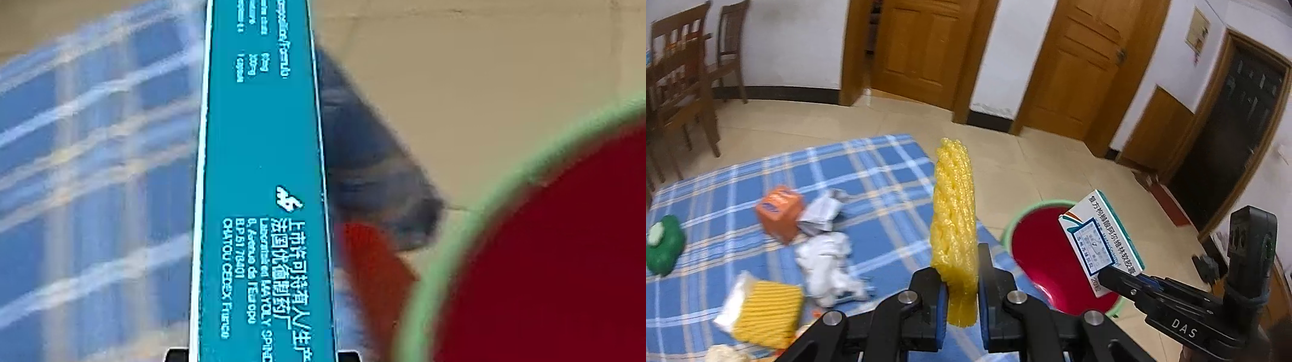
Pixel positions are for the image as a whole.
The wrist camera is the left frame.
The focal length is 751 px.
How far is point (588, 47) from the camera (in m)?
1.170
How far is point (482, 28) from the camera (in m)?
1.299
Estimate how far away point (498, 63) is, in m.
1.217
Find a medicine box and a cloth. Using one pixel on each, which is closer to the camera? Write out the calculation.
Medicine box: pixel (263, 224), depth ≈ 10.5 cm
Cloth: pixel (68, 141), depth ≈ 39.8 cm
Compare the depths: 10.5 < 39.8
Closer: medicine box
